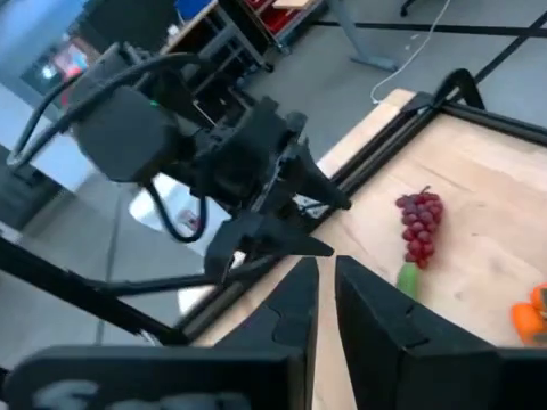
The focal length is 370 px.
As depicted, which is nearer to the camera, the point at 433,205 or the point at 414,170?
the point at 433,205

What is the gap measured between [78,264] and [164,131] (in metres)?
4.718

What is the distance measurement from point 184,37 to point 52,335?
125.03 inches

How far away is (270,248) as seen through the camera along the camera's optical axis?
0.324 metres

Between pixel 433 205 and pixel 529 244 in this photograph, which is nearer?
pixel 529 244

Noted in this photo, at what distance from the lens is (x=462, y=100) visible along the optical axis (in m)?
0.712

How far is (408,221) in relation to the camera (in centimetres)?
55.4

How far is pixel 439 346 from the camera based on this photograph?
55mm

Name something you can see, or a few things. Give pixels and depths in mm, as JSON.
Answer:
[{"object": "purple grapes", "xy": [419, 226], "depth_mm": 533}]

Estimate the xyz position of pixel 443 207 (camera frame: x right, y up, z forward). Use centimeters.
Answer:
(27.3, -0.5, 57.6)

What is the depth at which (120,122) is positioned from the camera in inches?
10.31

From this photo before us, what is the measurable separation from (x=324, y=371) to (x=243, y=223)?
0.349m

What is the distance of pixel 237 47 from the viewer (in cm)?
412.7

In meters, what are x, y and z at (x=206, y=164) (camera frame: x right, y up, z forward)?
(-0.058, 0.035, 0.323)

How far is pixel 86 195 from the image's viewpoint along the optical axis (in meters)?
5.620

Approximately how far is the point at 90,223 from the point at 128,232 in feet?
4.842

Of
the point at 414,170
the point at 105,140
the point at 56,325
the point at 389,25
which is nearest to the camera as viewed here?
the point at 105,140

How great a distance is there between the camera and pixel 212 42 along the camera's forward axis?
13.081 feet
